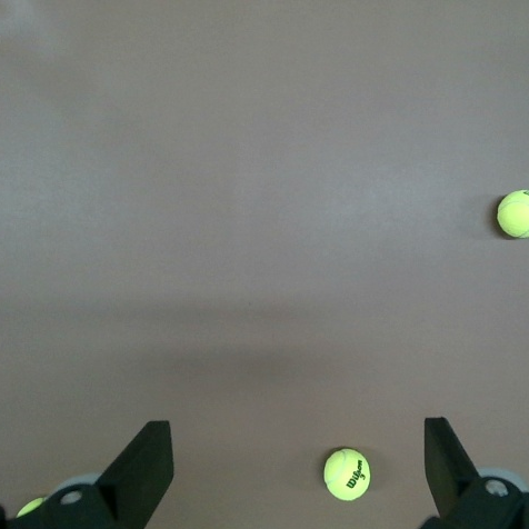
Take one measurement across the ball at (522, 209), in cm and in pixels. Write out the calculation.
Physical span ≈ 6.4 cm
Edge pixels: (522, 190), (522, 237)
Apparent span = 237 - 190 = 47 px
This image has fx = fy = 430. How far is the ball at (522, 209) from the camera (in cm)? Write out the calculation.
Depth = focal length * physical span / apparent span = 430 * 6.4 / 47 = 58.6 cm
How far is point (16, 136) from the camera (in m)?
0.625
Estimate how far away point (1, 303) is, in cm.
64.2
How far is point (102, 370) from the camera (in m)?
0.649
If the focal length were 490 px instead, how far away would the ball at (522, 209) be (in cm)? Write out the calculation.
Depth = focal length * physical span / apparent span = 490 * 6.4 / 47 = 66.7 cm
